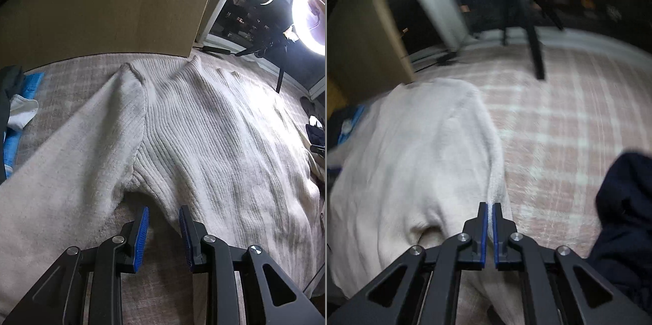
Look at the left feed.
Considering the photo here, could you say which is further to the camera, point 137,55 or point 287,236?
point 137,55

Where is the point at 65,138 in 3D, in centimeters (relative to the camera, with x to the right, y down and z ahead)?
(-9.7, -2.5, 13.1)

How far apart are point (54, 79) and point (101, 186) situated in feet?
0.57

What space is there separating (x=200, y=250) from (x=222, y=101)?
0.590 feet

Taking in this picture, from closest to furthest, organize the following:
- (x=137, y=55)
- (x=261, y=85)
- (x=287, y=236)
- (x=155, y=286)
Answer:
(x=155, y=286)
(x=287, y=236)
(x=137, y=55)
(x=261, y=85)

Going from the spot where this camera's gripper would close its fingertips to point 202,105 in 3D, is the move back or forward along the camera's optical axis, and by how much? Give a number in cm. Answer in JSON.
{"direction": "forward", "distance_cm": 5.1}

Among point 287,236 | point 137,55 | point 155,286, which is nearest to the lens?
point 155,286

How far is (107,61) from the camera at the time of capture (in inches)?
7.25

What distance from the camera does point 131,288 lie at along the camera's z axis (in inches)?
3.88

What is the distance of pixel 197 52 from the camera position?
25.3 centimetres

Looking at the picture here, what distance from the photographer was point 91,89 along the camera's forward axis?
0.519ft

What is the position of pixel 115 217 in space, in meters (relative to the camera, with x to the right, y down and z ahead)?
(-0.040, 0.046, 0.120)

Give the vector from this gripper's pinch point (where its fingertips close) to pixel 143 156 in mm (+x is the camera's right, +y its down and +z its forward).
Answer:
(-18, -45, 10)

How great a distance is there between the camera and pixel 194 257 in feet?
0.21

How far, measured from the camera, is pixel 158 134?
0.15m

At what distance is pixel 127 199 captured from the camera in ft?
0.42

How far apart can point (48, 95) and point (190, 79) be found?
0.20 metres

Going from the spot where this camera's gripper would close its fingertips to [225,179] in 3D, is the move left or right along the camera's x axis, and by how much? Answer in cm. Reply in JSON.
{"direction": "right", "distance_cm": 6.5}

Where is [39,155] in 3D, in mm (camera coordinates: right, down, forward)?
(-122, -8, 116)

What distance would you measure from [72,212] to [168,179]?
89mm

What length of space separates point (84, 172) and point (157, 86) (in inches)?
5.31

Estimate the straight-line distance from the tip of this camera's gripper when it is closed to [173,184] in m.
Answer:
0.02

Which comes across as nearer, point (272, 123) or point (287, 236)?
point (287, 236)

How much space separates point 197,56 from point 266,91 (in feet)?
0.61

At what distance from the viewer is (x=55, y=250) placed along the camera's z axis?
9.3 centimetres

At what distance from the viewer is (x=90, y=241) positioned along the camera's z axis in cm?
10.6

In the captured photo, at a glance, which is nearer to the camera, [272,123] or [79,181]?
[79,181]
